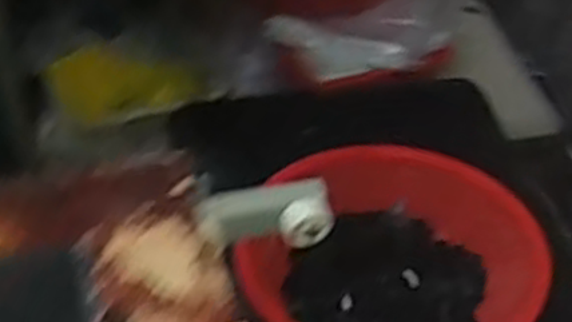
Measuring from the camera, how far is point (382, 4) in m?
2.12

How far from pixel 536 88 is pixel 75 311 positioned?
4.989 feet

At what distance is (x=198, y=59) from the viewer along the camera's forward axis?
1856 mm

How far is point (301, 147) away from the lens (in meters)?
1.70

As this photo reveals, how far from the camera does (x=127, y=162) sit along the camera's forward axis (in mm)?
1908

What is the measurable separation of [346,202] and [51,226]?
61.5 cm

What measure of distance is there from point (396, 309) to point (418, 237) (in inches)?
4.35

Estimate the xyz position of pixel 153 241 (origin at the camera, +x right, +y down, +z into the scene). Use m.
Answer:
(-0.108, 0.065, 0.742)

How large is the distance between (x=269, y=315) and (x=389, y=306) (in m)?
0.25

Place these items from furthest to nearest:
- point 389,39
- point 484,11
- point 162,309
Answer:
point 484,11
point 389,39
point 162,309

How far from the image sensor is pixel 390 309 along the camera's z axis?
1281 millimetres

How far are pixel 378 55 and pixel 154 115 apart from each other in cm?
46.8

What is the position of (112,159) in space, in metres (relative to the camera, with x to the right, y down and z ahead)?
(-0.361, -0.003, 1.914)

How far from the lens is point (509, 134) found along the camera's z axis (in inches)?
75.88

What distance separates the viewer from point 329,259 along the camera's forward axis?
4.392 feet

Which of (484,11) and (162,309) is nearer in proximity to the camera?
(162,309)

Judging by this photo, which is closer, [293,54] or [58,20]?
[58,20]

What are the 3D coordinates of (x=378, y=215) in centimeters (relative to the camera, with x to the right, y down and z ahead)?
(13.4, 7.9, 132.3)

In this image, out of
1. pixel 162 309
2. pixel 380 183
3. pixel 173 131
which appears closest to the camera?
pixel 162 309

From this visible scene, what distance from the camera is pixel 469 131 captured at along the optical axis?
1903mm

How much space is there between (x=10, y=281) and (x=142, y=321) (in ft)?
0.35

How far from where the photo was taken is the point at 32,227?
77.7 centimetres

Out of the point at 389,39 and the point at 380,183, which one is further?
the point at 389,39
